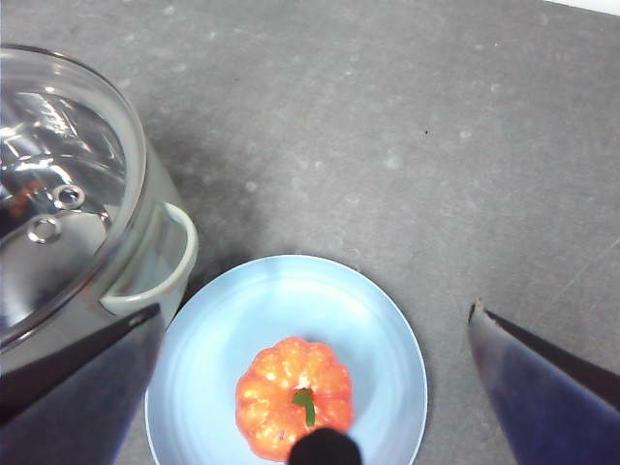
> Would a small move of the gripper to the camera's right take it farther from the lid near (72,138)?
yes
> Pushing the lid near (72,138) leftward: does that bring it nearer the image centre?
no
